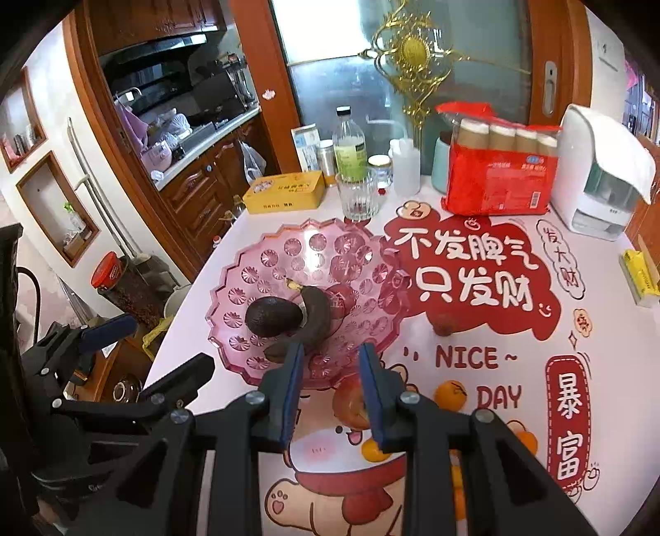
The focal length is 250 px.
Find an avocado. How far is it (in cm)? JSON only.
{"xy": [271, 315], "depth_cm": 31.8}
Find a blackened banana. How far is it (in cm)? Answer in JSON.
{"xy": [312, 334], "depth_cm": 32.0}
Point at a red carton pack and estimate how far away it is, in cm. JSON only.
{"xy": [503, 164], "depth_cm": 35.4}
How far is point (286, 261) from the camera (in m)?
0.417
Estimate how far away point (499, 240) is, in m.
0.406
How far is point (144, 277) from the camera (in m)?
1.158
